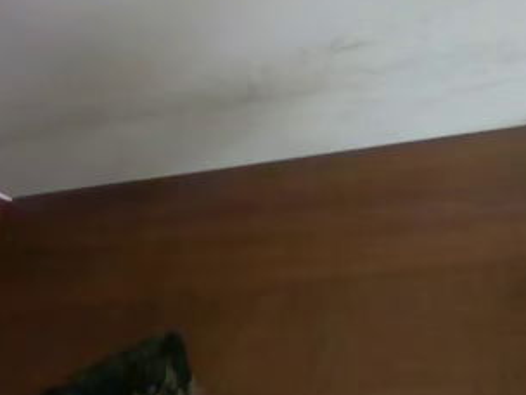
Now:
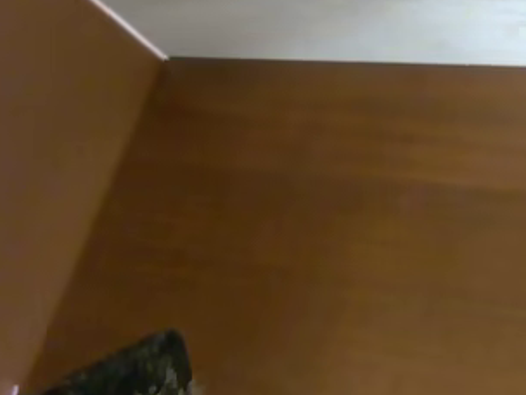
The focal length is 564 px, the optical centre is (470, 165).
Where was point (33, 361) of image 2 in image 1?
out of view
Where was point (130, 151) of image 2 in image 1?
out of view
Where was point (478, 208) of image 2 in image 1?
[341, 295]
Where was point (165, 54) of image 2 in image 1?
[9, 197]
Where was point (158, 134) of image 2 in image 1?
[4, 281]
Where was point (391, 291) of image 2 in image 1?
out of view
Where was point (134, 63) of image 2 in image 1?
out of view
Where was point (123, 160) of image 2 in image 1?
out of view
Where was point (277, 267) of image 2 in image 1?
out of view
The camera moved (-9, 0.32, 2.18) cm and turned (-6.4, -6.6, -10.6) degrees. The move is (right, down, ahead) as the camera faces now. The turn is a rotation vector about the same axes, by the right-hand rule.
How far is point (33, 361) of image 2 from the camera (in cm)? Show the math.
In image 1: out of view, so can't triangulate
Depth ≈ 60.5 cm
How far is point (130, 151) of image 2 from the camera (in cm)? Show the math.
In image 1: out of view, so can't triangulate
Depth ≈ 69.8 cm
